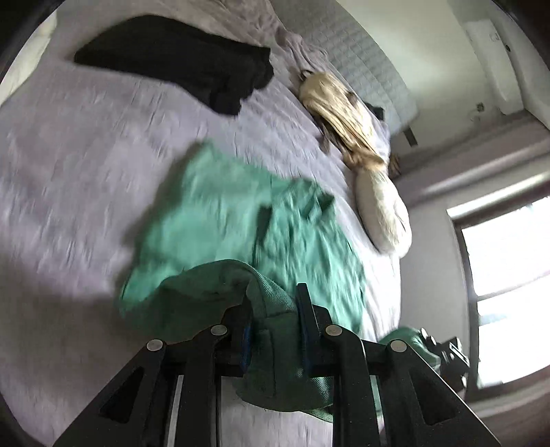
distance from camera to the surface at <318, 372>?
[a] 65 millimeters [b] 31 millimeters [c] 135 millimeters [d] 15 millimeters
a

Which is more close to camera, the surface at <98, 208> or the surface at <396, 157>?
[a] the surface at <98, 208> [b] the surface at <396, 157>
a

How far does the surface at <232, 199> lie from the point of view of this shot?
[a] 203 millimeters [b] 321 millimeters [c] 805 millimeters [d] 508 millimeters
b

Which of the two, the surface at <162, 371> or the surface at <351, 255>, is further from the camera?
[a] the surface at <351, 255> [b] the surface at <162, 371>
a

Measure the straight-line distance from the surface at <232, 199> to the surface at <396, 157>.
[a] 515 millimeters [b] 2023 millimeters [c] 4007 millimeters [d] 1021 millimeters
b

What's the camera's distance to the surface at <312, 183>?
[a] 490 millimeters [b] 166 millimeters [c] 97 millimeters [d] 285 millimeters
a

I want to know how far the surface at <98, 208> is from the surface at <318, 372>.
[a] 403 millimeters [b] 267 millimeters
b

